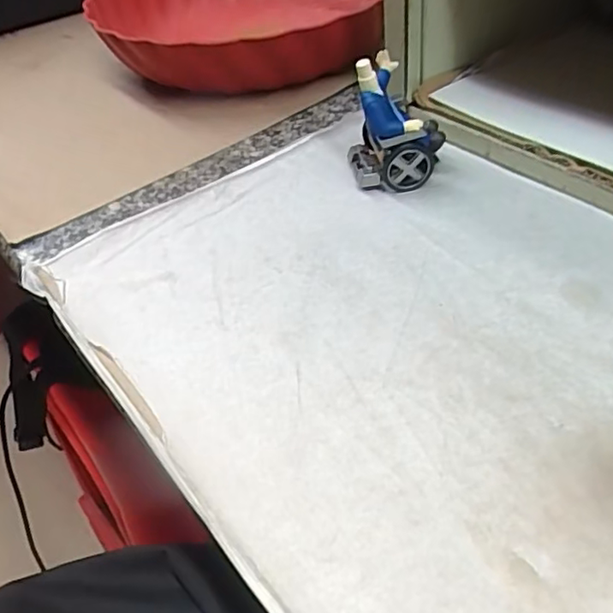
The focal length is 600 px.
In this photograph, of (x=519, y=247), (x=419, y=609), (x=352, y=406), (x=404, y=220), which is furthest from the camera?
(x=404, y=220)

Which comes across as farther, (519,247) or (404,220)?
(404,220)

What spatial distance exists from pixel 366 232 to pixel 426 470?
0.444 feet

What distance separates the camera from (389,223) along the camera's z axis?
0.30m

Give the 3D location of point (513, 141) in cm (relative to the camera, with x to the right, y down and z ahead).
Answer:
(10.9, -8.7, 31.5)

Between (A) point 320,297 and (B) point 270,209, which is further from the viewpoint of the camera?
(B) point 270,209

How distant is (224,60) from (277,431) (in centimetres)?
25.7

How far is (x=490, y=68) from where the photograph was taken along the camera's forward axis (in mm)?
374

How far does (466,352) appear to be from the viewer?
239 millimetres

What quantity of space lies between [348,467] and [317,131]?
0.761ft

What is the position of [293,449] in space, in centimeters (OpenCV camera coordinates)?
(-0.5, 5.1, 21.4)

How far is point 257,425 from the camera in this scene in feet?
0.73

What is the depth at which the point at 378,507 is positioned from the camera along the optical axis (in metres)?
0.20

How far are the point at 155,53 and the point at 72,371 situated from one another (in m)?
0.38

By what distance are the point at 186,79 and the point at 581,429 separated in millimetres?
329

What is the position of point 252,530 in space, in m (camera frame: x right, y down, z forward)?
(-0.017, 0.073, 0.194)

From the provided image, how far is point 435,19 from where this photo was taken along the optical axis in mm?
331

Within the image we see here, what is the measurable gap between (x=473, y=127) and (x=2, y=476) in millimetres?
1297

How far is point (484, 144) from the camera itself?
33.1 centimetres

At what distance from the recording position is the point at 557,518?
0.19m

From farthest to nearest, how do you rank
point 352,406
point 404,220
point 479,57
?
point 479,57 > point 404,220 > point 352,406

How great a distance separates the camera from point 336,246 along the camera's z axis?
0.961ft

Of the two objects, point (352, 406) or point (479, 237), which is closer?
point (352, 406)
